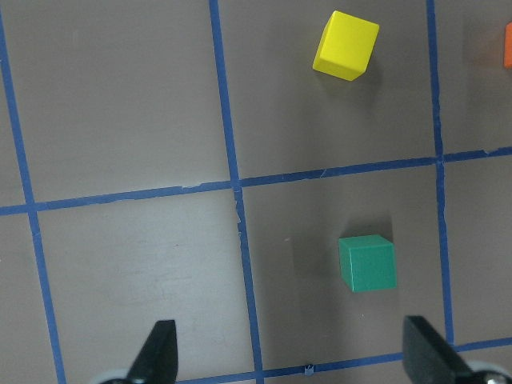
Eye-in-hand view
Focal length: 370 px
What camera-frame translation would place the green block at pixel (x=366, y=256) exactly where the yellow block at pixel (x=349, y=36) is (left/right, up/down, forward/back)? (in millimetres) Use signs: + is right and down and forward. [-24, -225, -22]
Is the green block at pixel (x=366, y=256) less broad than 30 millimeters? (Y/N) N.
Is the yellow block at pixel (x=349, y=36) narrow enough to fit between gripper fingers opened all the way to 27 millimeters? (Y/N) N.
